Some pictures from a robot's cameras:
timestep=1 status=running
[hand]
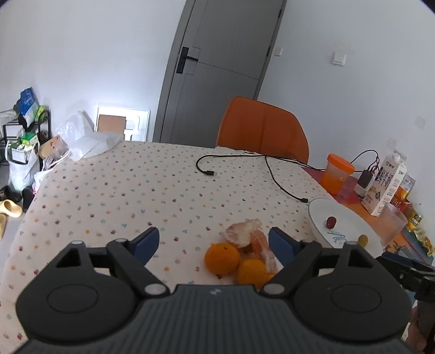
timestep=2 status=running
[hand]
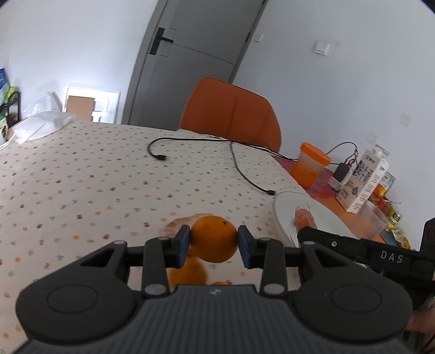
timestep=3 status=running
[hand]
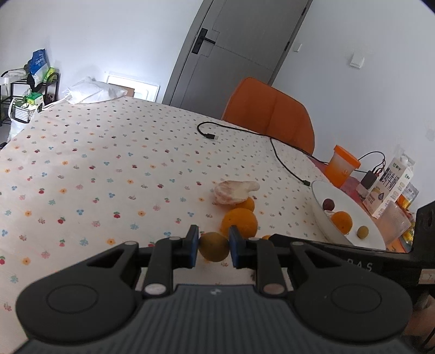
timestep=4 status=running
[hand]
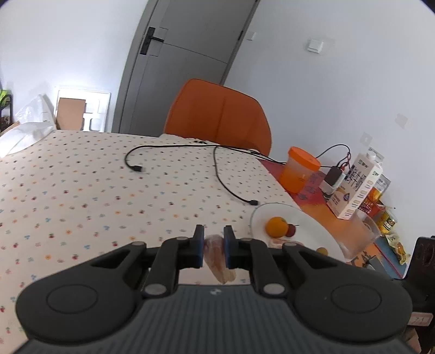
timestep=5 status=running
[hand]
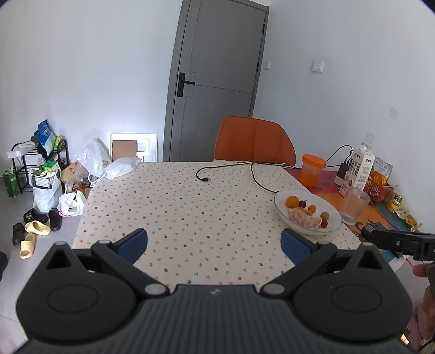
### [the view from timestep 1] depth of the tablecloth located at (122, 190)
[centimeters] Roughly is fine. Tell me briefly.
Somewhere near 32 centimetres.

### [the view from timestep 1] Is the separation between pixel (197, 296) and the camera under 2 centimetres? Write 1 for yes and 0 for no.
0

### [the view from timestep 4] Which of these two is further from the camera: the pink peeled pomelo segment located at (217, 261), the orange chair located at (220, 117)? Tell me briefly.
I'd go with the orange chair.

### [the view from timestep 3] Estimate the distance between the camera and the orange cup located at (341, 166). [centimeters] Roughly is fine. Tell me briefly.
Estimated at 51 centimetres.

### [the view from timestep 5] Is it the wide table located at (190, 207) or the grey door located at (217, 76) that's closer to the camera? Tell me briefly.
Should be the wide table.

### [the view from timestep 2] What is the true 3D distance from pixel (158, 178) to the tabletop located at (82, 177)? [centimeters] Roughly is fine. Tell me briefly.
Around 13 centimetres, point to point.

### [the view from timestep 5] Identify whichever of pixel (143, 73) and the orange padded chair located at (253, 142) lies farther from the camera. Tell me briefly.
It would be pixel (143, 73).

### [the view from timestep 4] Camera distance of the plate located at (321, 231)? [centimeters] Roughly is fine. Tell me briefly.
Approximately 36 centimetres.

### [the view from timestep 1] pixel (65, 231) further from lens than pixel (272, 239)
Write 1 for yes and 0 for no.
1

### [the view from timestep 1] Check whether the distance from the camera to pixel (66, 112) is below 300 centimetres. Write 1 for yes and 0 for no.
1

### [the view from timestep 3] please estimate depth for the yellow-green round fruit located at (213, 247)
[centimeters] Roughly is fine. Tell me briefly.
12 centimetres, roughly.

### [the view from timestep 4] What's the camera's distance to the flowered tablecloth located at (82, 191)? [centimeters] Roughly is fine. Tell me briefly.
Maybe 27 centimetres.

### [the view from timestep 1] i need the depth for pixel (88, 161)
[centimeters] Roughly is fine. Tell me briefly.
Its depth is about 36 centimetres.

